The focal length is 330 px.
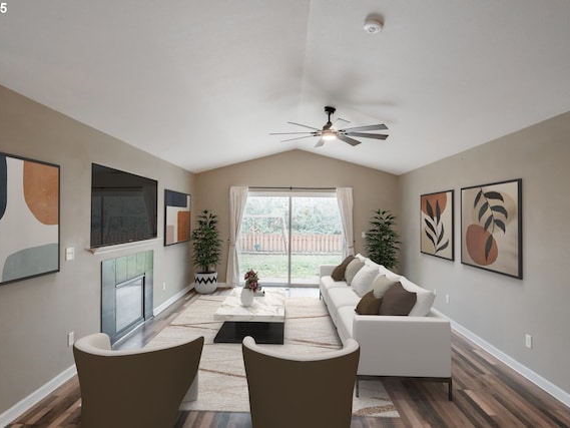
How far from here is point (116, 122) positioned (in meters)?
3.37

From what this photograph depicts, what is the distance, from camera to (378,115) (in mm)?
3876

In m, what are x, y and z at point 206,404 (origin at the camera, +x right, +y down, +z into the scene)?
(-0.62, 1.51, 2.60)

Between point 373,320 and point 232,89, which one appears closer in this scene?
point 373,320

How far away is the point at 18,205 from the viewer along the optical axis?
237cm

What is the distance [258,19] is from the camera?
7.29 ft

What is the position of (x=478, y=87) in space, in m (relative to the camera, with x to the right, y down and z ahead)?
(1.57, -1.02, 2.69)

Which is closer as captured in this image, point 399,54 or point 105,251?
point 399,54

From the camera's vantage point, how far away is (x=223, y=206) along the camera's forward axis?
6810mm

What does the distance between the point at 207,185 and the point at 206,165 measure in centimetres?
57

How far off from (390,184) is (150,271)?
485 centimetres

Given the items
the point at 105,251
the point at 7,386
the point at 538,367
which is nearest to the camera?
the point at 7,386

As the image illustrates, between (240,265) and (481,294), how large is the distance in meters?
4.41

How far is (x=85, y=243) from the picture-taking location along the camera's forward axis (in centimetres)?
324

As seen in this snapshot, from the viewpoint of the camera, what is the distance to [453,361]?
3.39 metres

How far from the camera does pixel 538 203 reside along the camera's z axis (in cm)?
301

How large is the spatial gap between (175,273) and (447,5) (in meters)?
5.34

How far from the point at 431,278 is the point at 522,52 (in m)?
3.80

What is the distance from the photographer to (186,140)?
454 centimetres

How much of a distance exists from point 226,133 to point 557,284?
159 inches

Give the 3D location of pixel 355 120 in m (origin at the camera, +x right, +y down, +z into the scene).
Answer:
(0.90, -1.19, 4.23)

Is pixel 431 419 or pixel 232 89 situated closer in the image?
pixel 431 419

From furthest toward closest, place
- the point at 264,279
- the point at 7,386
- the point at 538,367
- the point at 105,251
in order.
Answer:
the point at 264,279 → the point at 105,251 → the point at 538,367 → the point at 7,386
